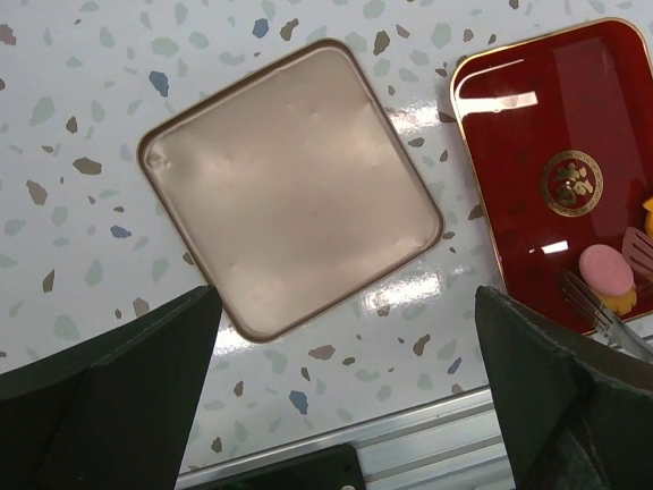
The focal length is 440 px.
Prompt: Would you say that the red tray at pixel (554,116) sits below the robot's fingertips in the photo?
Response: no

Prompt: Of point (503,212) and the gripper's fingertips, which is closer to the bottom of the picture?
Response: the gripper's fingertips

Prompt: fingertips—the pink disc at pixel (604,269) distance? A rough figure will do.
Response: 28 cm

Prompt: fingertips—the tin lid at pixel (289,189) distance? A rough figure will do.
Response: 21 cm

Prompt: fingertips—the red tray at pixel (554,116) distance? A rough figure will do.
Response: 29 cm

